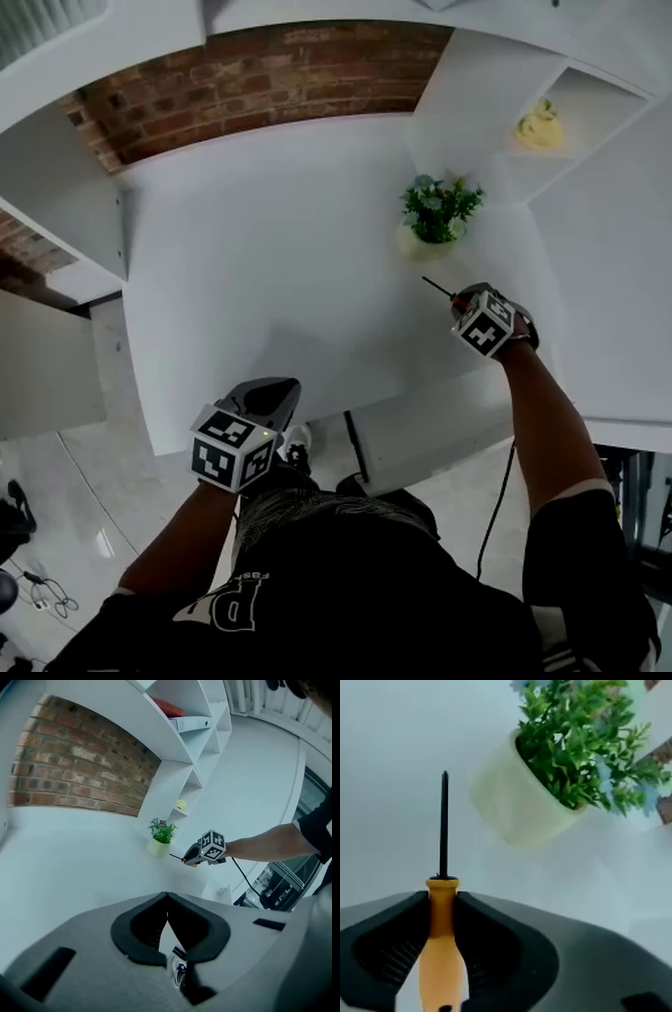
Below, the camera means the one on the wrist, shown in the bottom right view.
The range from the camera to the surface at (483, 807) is 8 inches.
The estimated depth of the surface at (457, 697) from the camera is 9 inches.
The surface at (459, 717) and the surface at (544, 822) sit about 8 inches from each other.
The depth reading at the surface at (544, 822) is 7 inches.
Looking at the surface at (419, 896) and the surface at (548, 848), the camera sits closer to the surface at (419, 896).
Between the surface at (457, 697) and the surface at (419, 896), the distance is 12 inches.
